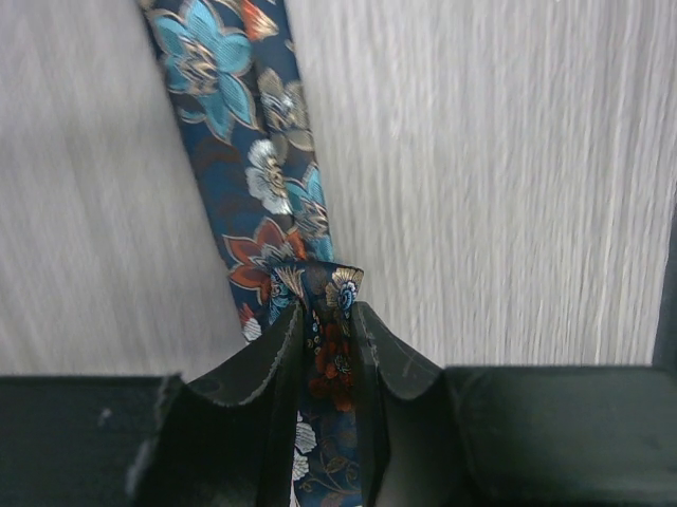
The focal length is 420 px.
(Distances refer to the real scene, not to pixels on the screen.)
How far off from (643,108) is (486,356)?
4.65 inches

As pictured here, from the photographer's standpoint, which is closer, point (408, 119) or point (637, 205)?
point (408, 119)

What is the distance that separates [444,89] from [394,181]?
0.123 feet

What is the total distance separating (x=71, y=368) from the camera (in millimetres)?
162

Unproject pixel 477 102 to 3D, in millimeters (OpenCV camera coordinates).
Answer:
(51, -56, 152)

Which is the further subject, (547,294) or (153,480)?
(547,294)

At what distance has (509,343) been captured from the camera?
0.184 meters

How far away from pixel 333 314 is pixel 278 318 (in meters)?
0.025

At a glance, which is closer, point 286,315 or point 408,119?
point 286,315

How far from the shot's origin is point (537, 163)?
0.162 m

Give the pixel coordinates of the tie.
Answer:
(264, 180)

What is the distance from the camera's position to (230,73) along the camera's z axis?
132 millimetres

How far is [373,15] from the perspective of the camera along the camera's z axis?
0.459 feet

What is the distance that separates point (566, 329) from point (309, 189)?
13.2 centimetres

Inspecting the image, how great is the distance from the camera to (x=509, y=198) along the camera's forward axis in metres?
0.165

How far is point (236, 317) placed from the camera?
0.165 meters

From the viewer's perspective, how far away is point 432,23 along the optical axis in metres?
0.143

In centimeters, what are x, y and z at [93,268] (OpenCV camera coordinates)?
(-9.1, 0.5, 15.2)
